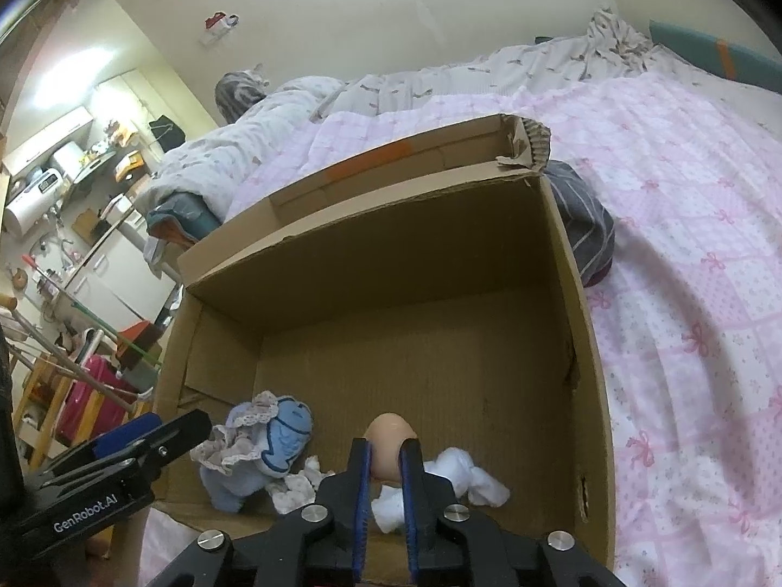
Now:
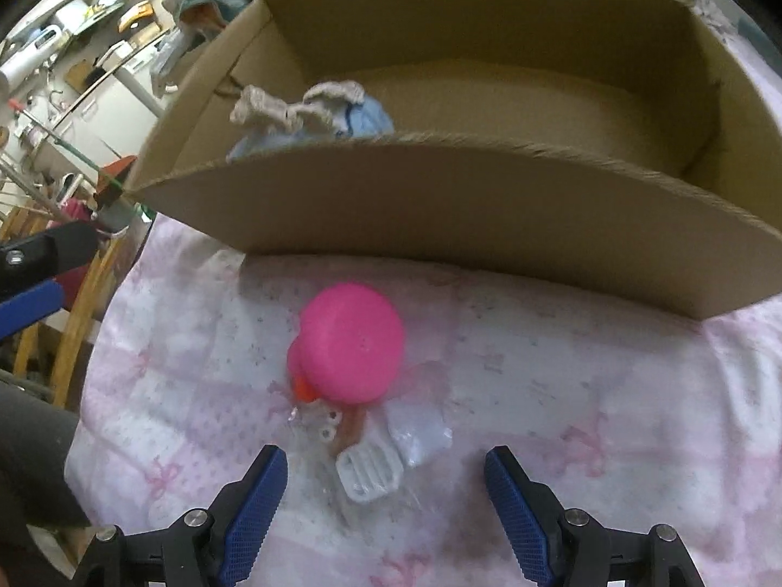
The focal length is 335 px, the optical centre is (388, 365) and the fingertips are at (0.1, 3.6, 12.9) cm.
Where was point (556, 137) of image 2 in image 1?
[436, 399]
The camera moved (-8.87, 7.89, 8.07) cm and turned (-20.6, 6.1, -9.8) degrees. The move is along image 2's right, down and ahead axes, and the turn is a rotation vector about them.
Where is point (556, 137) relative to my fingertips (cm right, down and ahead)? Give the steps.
Same point in image 1: (436, 399)
Lens distortion: too large to triangulate
Depth ≈ 14.5 cm
Right of the camera ≈ 9.9 cm
Down from the camera ≈ -13.5 cm
Offset = (right, down, depth) - fingertips = (9.9, -13.5, 14.5) - (0.1, 3.6, 12.9) = (9.8, -17.1, 1.6) cm
Would the fingertips close on that exact spot? no
